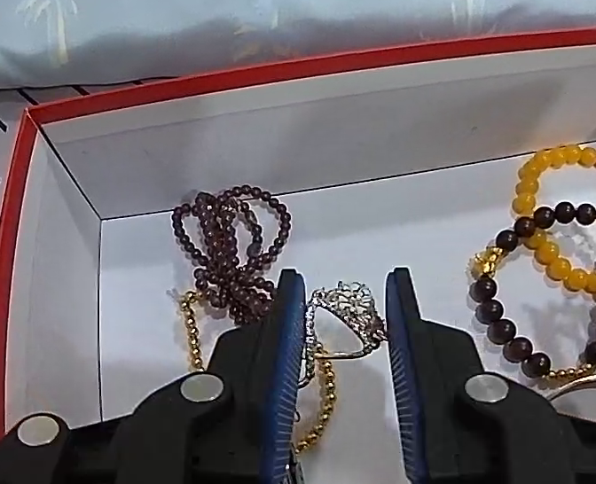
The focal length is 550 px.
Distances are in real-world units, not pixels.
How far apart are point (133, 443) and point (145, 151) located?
0.114m

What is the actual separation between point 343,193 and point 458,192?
43mm

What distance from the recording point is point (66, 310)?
0.159 metres

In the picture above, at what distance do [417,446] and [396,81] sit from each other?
4.48 inches

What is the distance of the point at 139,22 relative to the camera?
0.657 feet

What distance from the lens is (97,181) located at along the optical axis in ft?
0.584

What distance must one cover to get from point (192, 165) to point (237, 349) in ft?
0.308

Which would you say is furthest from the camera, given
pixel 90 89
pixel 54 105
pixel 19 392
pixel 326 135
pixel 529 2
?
pixel 90 89

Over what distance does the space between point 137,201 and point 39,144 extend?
0.048 m

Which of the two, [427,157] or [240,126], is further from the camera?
[427,157]

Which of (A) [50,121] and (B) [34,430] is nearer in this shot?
(B) [34,430]

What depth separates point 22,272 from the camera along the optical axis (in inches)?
5.27

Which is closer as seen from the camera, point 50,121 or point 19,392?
point 19,392

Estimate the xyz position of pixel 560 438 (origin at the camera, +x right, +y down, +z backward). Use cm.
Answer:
(3.6, 3.0, -6.8)

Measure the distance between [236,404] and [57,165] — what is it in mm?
115

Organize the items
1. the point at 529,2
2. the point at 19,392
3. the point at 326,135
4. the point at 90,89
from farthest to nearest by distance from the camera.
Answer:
the point at 90,89, the point at 529,2, the point at 326,135, the point at 19,392

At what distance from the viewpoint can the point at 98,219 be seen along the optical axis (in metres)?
0.196

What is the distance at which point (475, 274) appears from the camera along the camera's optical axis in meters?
0.181

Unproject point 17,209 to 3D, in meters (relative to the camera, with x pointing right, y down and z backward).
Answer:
(-0.077, -0.006, -0.136)

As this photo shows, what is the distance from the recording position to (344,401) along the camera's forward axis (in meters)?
0.167

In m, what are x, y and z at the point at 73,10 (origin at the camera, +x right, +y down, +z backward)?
(-0.099, -0.095, -0.204)

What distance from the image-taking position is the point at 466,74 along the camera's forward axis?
159 millimetres

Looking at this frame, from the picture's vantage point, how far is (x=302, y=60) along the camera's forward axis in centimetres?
14.7
